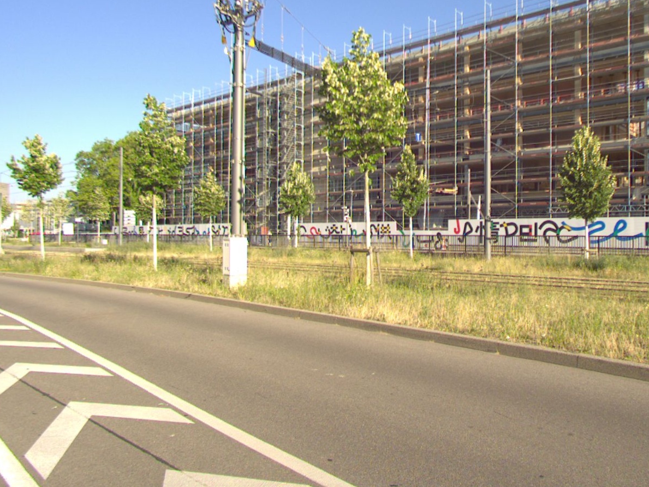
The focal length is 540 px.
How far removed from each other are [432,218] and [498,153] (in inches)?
367

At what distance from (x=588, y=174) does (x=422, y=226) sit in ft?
102

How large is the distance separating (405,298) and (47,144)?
22.0 m

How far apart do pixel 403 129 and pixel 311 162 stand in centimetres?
5126

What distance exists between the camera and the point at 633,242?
33589 mm

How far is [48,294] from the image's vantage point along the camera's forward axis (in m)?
15.2

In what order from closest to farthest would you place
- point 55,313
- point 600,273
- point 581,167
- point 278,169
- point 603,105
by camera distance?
1. point 55,313
2. point 600,273
3. point 581,167
4. point 603,105
5. point 278,169

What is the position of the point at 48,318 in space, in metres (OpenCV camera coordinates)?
(-4.87, 1.28, 10.43)

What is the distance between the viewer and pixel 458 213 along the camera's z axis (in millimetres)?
51000

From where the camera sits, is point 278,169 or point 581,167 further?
point 278,169

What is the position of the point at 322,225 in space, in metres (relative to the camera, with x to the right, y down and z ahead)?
(-0.10, -1.90, 59.91)

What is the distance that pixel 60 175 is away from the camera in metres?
27.6

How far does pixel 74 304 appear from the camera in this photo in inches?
492

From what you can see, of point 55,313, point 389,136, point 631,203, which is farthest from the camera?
point 631,203

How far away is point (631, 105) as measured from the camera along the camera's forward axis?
40756 millimetres

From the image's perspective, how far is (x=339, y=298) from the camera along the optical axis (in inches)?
431

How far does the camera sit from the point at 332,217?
207 feet

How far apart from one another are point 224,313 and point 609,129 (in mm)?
49256

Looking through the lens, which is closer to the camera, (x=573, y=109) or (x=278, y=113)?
(x=573, y=109)

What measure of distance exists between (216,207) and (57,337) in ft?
120

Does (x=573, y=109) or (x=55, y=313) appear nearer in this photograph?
(x=55, y=313)

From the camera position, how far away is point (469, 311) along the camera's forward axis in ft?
28.9

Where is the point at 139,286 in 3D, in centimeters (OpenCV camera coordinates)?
(-480, 110, 1503)
